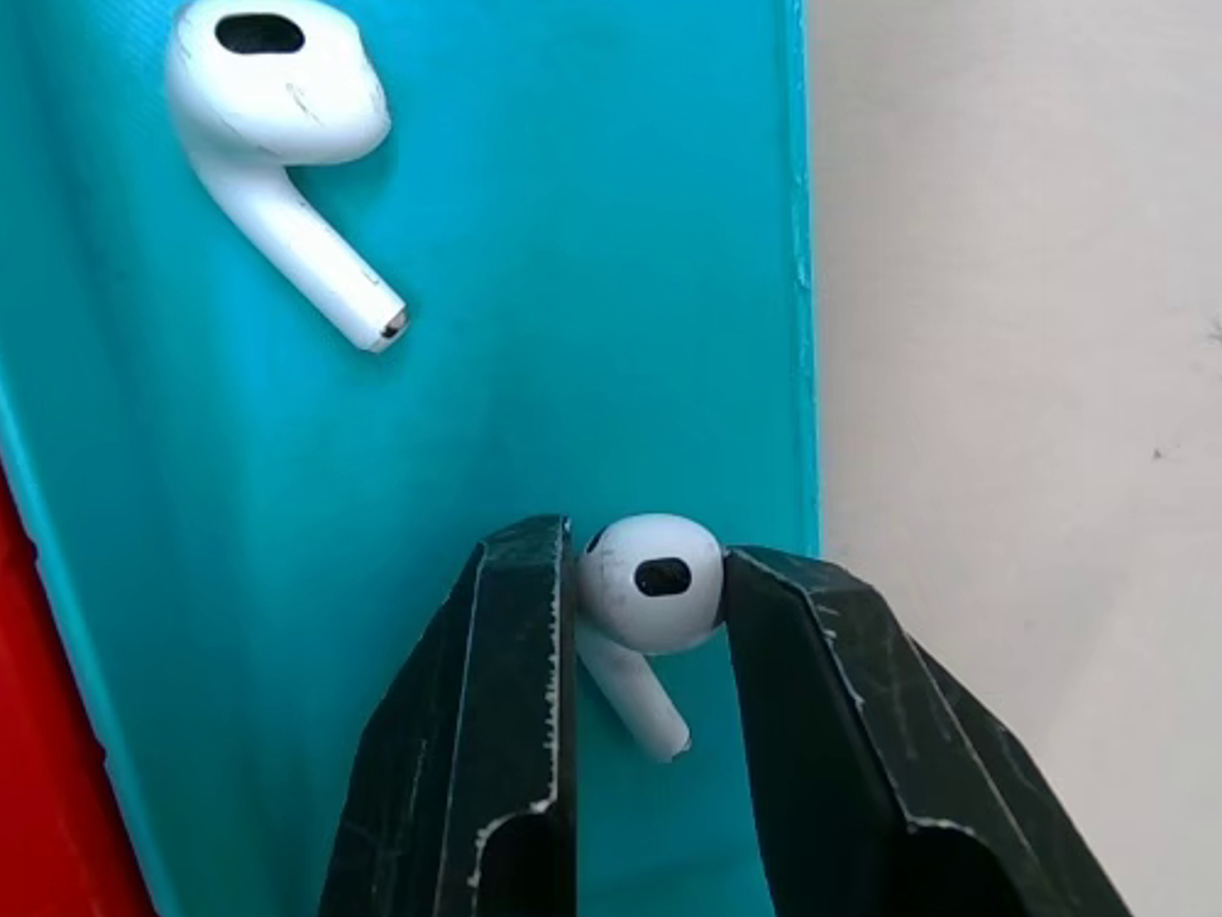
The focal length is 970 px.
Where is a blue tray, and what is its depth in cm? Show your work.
Pixel: (255, 497)
Opposite edges: (22, 508), (808, 240)
Apparent span = sqrt((808 - 22)**2 + (508 - 240)**2) = 830 px
Real span ~ 7.8 cm
Depth = focal length * real span / apparent span = 970 * 7.8 / 830 = 9.1 cm
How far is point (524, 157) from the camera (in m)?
0.093
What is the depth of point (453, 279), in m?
0.095
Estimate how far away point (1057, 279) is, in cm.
11.4
